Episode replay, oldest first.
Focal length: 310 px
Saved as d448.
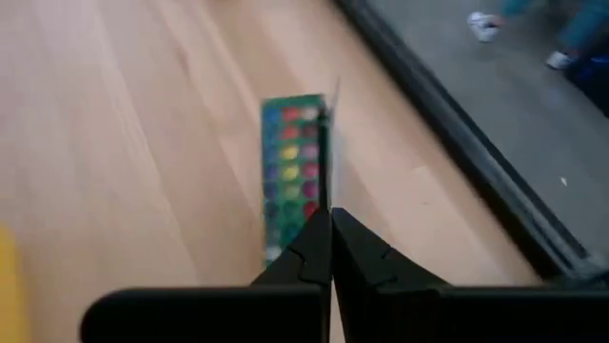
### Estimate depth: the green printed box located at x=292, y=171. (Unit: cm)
14.3 centimeters

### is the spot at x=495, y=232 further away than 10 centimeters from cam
yep

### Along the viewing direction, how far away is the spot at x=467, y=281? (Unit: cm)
23.3 centimeters

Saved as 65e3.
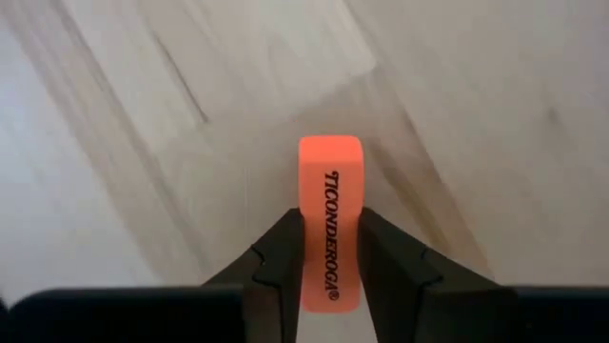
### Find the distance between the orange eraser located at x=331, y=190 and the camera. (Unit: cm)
9.3 centimeters

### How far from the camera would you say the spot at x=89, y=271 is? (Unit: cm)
12.7 centimeters

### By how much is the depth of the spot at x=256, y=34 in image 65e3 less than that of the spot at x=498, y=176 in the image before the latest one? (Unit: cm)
16.0 centimeters

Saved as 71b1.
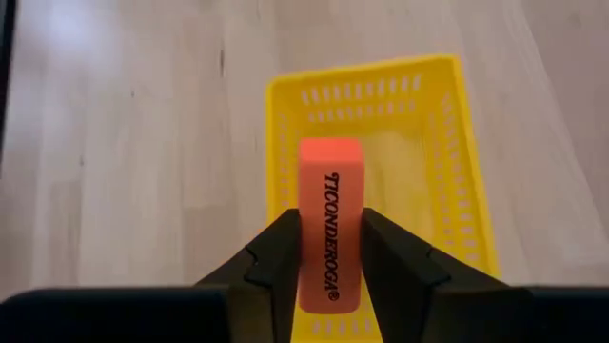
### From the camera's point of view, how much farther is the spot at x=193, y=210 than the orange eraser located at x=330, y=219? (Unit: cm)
14.8 centimeters

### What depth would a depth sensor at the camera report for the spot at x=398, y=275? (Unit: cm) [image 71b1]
7.3 centimeters

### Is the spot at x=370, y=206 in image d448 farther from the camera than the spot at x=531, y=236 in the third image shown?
yep

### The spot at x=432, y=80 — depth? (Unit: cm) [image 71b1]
18.4 centimeters

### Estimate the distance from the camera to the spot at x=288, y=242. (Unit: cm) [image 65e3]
7.6 centimeters

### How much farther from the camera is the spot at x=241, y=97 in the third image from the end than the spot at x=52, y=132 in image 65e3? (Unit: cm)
14.2 centimeters

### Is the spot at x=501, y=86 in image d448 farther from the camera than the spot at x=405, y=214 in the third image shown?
yep

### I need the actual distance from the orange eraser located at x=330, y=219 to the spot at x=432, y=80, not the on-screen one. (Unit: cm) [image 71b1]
13.2 centimeters

